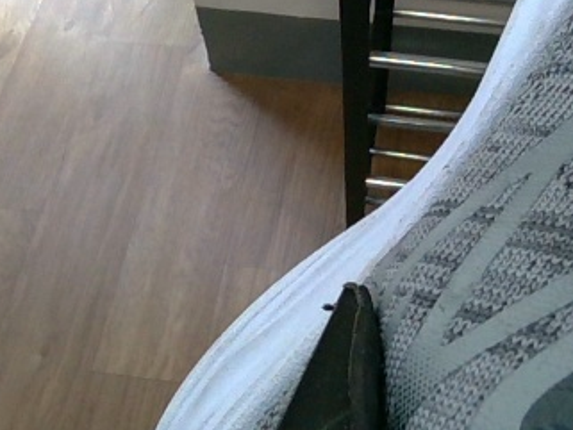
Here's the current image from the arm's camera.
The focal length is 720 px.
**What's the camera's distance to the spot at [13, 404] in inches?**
26.0 inches

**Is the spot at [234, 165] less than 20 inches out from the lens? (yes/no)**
no

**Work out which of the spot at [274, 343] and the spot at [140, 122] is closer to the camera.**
the spot at [274, 343]

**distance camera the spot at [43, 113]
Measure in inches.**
31.9 inches

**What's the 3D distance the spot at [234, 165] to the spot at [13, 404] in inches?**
12.1 inches

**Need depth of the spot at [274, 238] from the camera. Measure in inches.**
28.1 inches

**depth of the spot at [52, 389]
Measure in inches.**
26.1 inches

